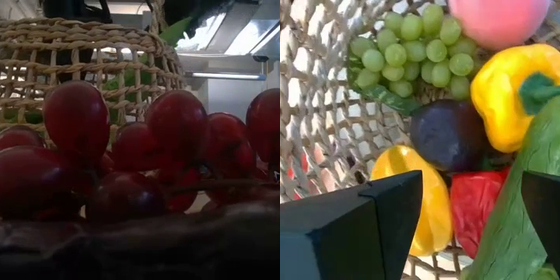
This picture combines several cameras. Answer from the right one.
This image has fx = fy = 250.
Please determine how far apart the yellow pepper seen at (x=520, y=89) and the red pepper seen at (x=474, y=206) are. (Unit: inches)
3.4 inches
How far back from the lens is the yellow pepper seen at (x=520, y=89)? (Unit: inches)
6.4 inches
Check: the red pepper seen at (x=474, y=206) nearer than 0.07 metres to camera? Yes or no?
no
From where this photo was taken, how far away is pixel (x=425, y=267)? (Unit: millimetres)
201 millimetres
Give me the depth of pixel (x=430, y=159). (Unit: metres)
0.188 metres
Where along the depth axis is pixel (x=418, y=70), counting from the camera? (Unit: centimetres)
21.1 centimetres
